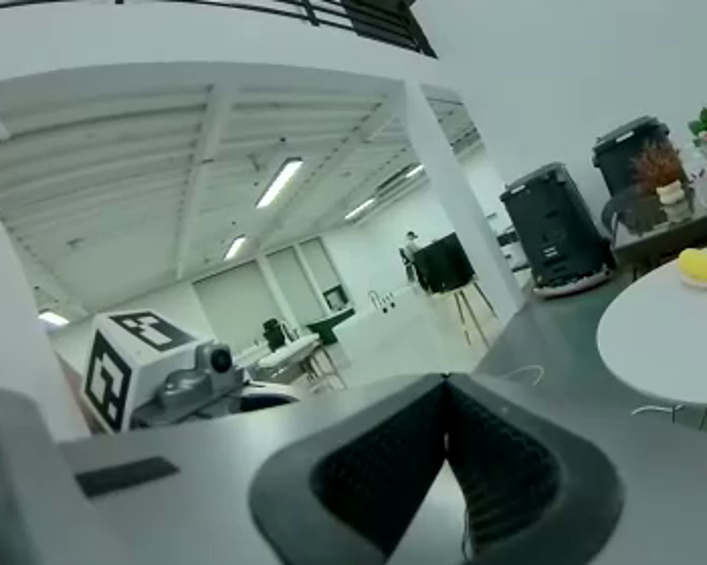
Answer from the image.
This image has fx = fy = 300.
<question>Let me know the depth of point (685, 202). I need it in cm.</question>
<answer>68.0</answer>
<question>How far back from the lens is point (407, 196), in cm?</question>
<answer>510.8</answer>
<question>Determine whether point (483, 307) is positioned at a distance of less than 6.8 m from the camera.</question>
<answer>yep</answer>
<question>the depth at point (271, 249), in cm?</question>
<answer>587.2</answer>
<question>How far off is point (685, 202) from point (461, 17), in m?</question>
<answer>3.211</answer>
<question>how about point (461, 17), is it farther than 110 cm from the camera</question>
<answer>yep</answer>
